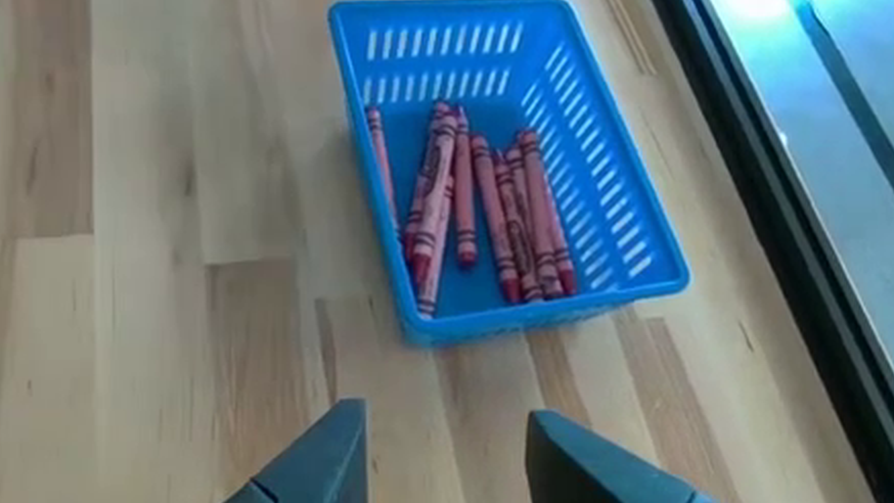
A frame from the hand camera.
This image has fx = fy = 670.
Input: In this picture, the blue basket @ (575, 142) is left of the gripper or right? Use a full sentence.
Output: With the gripper as reference, the blue basket @ (575, 142) sits to the right.
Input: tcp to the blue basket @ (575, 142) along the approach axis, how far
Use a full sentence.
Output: The forward offset of the blue basket @ (575, 142) from the gripper's fingertips along the approach axis is 8.5 in.
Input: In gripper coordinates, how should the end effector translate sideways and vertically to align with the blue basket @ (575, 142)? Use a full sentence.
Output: Aligning the claw with the blue basket @ (575, 142) in the gripper frame takes 2.7 in right and 1.0 in up.
